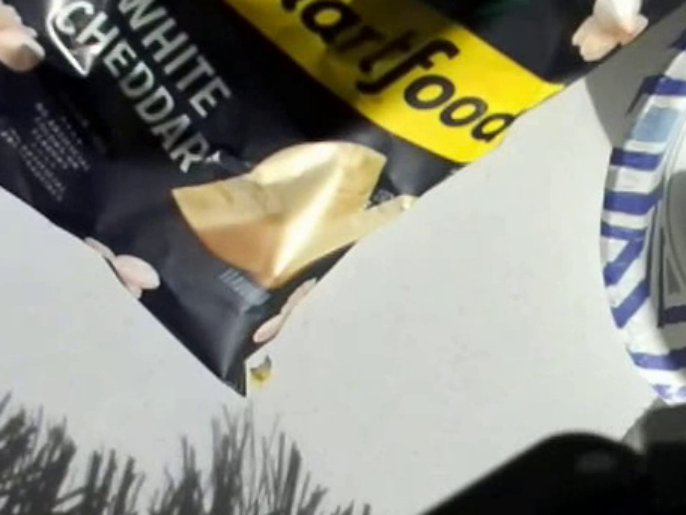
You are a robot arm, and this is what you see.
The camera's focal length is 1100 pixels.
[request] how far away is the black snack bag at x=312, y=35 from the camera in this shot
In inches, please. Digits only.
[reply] 9.6
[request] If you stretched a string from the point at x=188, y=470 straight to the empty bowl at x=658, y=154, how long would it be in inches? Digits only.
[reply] 6.6
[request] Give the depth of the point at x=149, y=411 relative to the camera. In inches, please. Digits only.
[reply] 13.2
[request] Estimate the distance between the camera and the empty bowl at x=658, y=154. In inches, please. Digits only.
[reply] 10.5
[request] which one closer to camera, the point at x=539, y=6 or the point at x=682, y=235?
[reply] point at x=539, y=6
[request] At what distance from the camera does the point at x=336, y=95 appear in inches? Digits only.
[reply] 9.6
